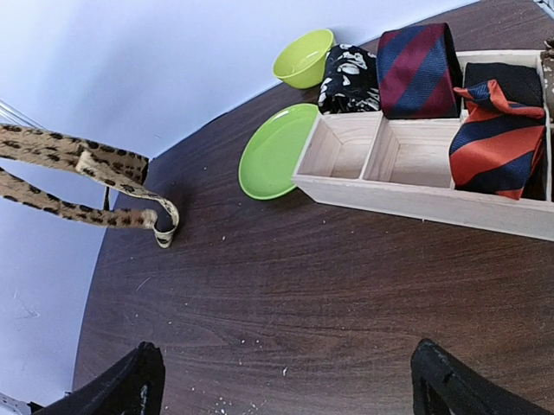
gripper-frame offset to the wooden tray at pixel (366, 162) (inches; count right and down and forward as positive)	+2.8, -1.0, +6.8
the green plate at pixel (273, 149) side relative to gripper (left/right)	left
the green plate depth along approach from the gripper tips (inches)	13.6
